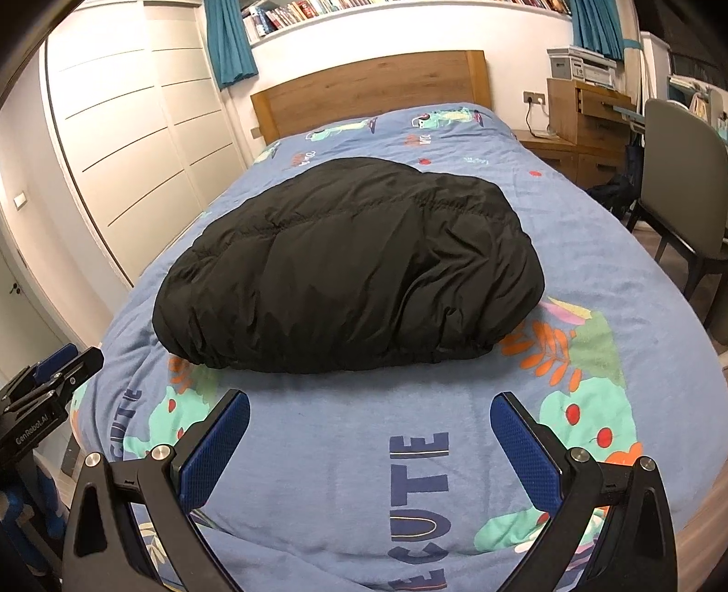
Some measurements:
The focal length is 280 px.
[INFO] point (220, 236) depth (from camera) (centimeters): 35
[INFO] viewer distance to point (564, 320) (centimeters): 30
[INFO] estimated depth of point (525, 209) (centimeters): 52
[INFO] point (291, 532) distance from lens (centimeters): 20
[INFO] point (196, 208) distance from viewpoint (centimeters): 143
